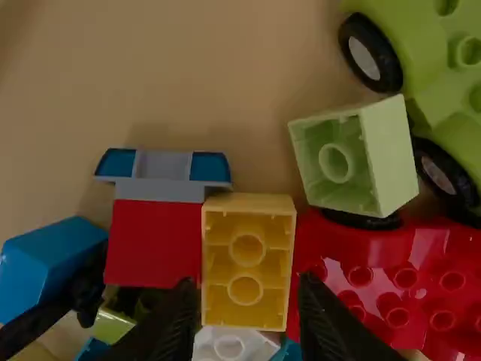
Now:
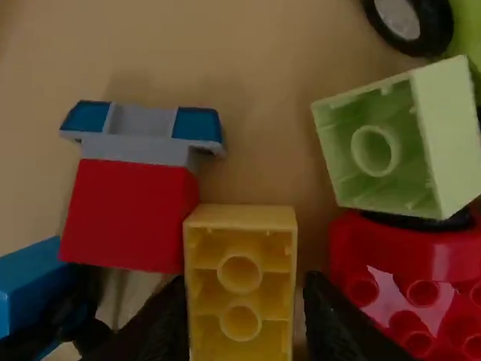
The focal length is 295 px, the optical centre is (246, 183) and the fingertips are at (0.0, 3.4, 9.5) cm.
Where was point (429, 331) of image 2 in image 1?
[363, 305]
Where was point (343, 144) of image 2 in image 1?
[312, 155]
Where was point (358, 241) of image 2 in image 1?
[320, 234]
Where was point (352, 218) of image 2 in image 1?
[315, 216]
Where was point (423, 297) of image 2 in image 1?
[360, 279]
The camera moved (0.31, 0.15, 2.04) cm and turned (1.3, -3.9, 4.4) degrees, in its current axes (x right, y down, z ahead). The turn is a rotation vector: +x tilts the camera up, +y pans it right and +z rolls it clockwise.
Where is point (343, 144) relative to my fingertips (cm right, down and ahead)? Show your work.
Same point in image 1: (312, 155)
Lens distortion: small, but there's too little parallax to triangulate reliably
Estimated depth ≈ 8.3 cm
Right of the camera = (x - centre x) × depth / focal length = (343 - 246) × 8.3 / 295 = 2.7 cm
Down from the camera = (y - centre y) × depth / focal length = (144 - 183) × 8.3 / 295 = -1.1 cm
From the fingertips = (right, down, depth) - fingertips = (2.7, -1.1, 8.3) - (0.0, 3.4, 9.5) = (2.7, -4.5, -1.2) cm
Would the fingertips close on that exact spot? no
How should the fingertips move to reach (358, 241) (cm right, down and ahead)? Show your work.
Same point in image 1: (320, 234)
Lens distortion: small, but there's too little parallax to triangulate reliably
Estimated depth ≈ 8.2 cm
Right of the camera = (x - centre x) × depth / focal length = (358 - 246) × 8.2 / 295 = 3.1 cm
Down from the camera = (y - centre y) × depth / focal length = (241 - 183) × 8.2 / 295 = 1.6 cm
From the fingertips = (right, down, depth) - fingertips = (3.1, 1.6, 8.2) - (0.0, 3.4, 9.5) = (3.1, -1.8, -1.3) cm
Would the fingertips close on that exact spot? no
